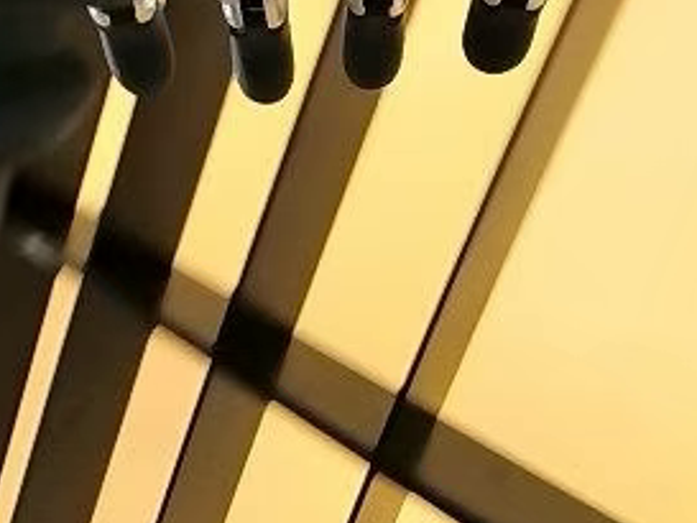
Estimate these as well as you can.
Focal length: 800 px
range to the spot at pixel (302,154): 0.764m
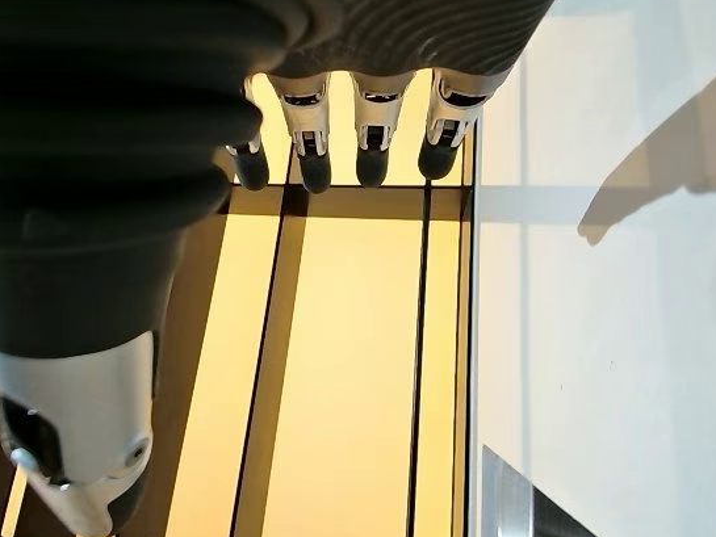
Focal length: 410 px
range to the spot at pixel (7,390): 0.062m
